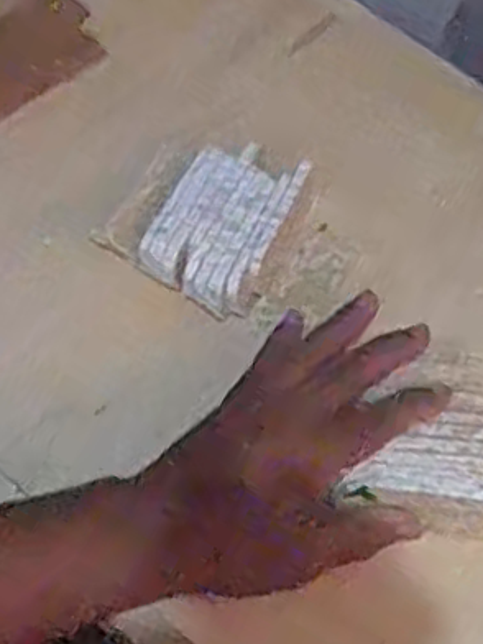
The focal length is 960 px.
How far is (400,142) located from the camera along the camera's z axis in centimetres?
63.3

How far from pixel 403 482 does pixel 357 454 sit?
28mm

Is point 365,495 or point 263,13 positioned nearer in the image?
point 365,495

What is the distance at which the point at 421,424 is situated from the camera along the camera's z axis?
0.49 metres

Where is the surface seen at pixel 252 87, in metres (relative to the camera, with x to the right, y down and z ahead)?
(0.007, -0.156, 0.646)

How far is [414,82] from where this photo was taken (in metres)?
0.67

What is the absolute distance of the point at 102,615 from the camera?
443 millimetres

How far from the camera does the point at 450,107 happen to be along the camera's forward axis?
651 millimetres

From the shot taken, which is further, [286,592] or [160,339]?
[160,339]

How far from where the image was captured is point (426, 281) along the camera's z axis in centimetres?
57.4

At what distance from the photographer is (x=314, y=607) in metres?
0.47

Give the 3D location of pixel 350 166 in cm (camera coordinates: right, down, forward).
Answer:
(7.1, -10.0, 62.2)

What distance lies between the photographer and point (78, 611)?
439mm

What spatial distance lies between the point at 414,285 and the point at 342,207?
0.237 feet

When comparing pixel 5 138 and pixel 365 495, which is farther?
pixel 5 138

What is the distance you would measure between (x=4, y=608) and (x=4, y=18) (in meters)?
0.33

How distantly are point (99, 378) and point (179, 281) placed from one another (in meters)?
0.07

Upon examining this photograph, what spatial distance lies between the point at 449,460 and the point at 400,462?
2.5 centimetres

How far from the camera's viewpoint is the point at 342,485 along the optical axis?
1.574ft

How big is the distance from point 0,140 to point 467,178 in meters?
0.31

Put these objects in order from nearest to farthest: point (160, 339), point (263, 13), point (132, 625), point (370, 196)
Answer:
point (132, 625), point (160, 339), point (370, 196), point (263, 13)

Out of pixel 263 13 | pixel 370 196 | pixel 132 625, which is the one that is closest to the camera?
pixel 132 625

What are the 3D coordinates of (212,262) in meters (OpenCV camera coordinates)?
(-0.016, -0.034, 0.549)
